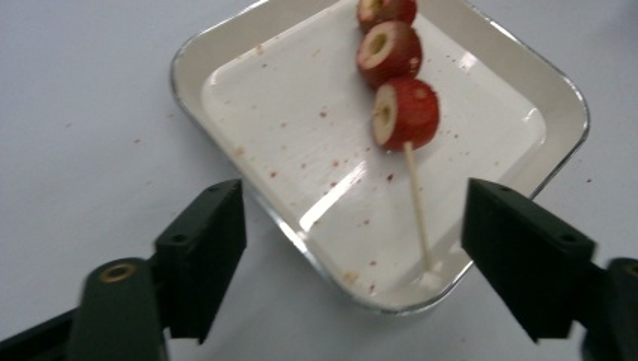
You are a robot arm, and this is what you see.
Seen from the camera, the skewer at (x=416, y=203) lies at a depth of 0.14 m.
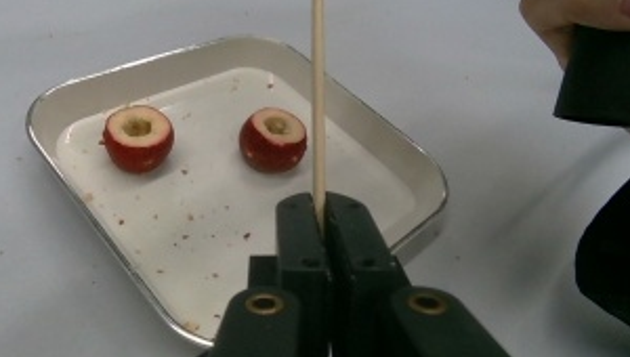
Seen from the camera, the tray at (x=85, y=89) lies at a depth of 0.20 m.
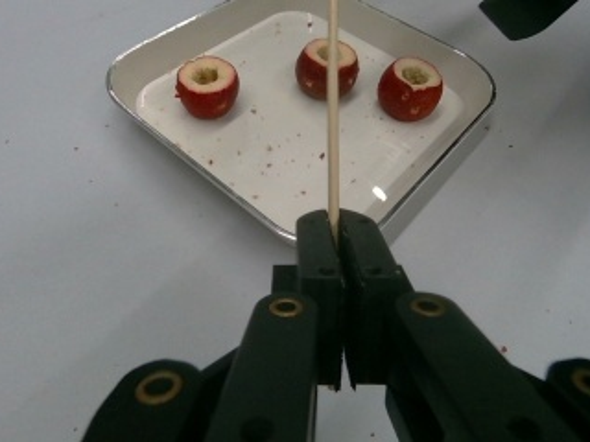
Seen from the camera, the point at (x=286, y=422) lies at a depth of 0.04 m.
